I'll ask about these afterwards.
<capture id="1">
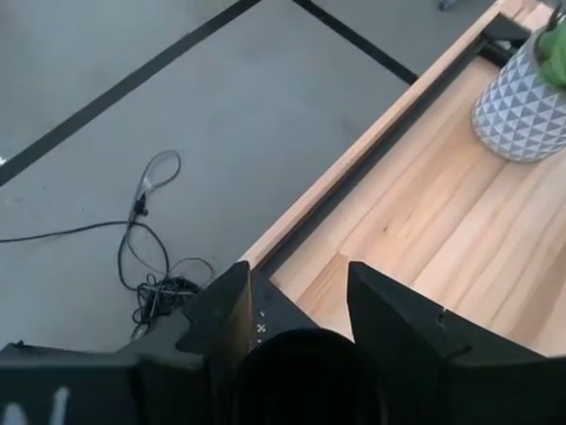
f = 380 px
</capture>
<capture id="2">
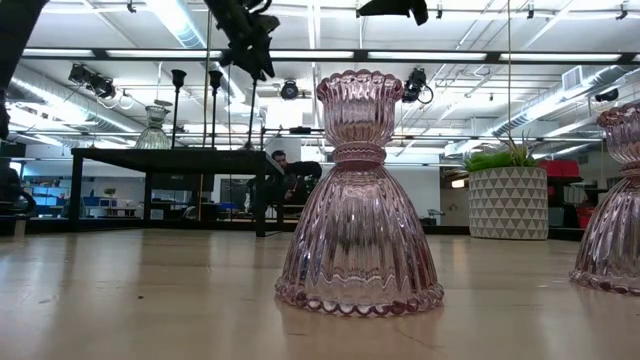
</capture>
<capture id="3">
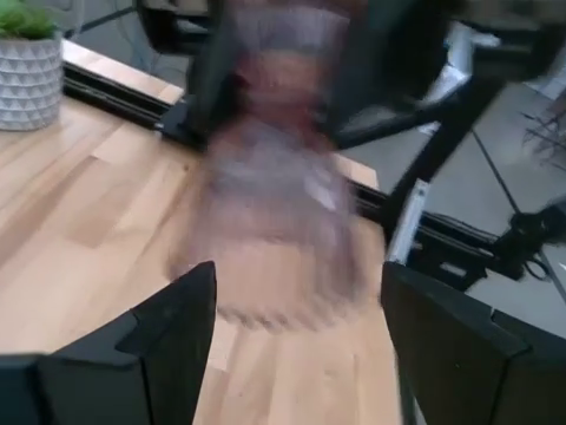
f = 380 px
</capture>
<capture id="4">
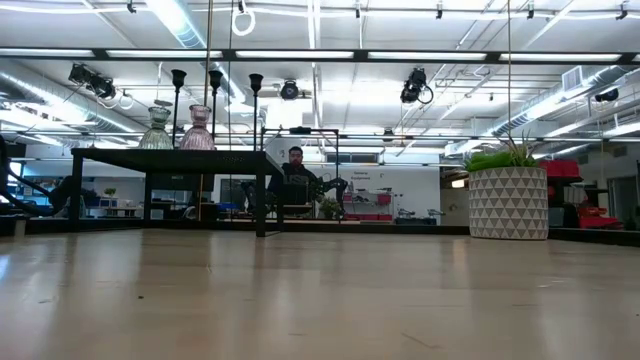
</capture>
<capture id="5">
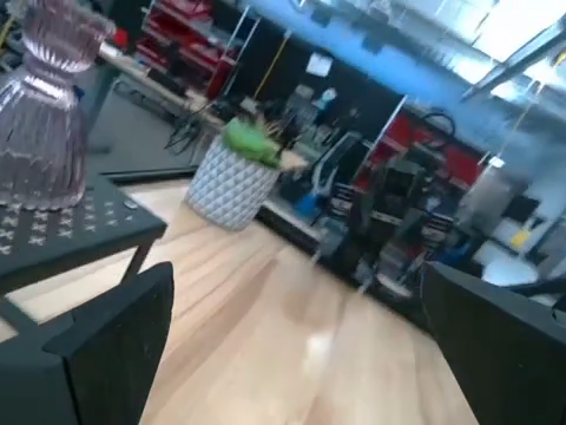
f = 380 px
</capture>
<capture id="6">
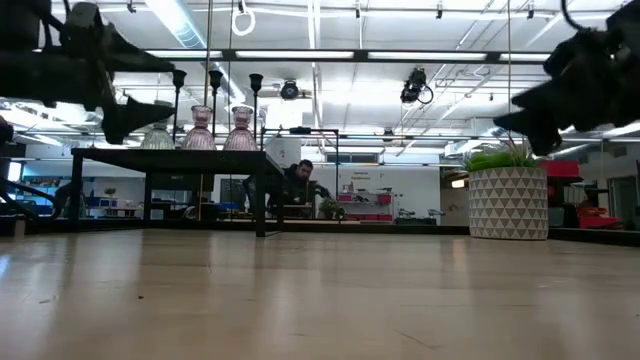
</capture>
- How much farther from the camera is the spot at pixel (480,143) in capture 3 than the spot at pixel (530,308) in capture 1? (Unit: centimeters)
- 342.5 cm
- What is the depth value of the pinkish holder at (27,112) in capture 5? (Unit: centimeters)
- ~16.4 cm
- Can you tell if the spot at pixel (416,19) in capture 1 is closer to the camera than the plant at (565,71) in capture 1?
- nope
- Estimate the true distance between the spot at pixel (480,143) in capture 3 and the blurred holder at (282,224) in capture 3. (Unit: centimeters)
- ~431.8 cm
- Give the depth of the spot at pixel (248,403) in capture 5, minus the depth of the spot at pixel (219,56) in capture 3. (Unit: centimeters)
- 22.1 cm
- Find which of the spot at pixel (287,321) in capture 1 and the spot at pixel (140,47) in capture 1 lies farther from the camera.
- the spot at pixel (140,47) in capture 1
